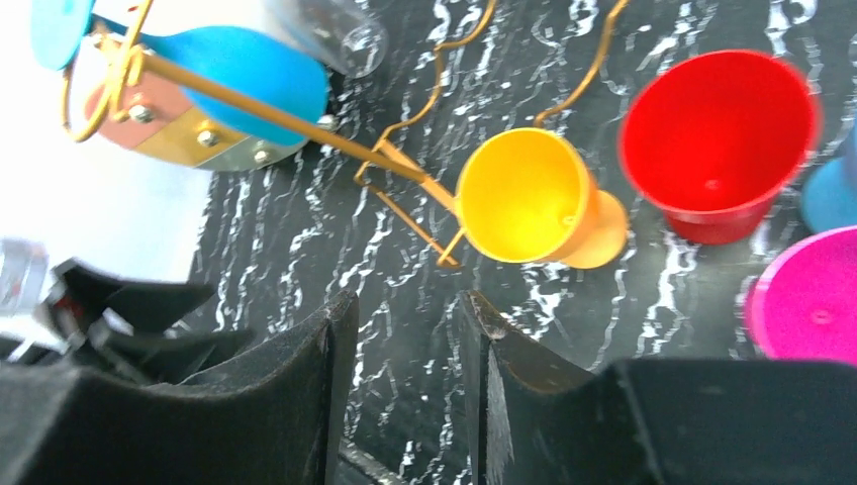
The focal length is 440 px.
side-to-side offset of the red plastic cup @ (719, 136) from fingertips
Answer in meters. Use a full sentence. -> The left-right offset of the red plastic cup @ (719, 136) with respect to the end effector is 0.195 meters right.
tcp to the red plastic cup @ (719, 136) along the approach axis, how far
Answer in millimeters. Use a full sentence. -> Ignoring sideways offset, the red plastic cup @ (719, 136) is ahead of the fingertips along the tool axis by 147 millimeters.
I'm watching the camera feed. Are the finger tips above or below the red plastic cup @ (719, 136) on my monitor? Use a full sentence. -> In the shot, the finger tips are below the red plastic cup @ (719, 136).
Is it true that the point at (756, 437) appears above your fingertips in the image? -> No.
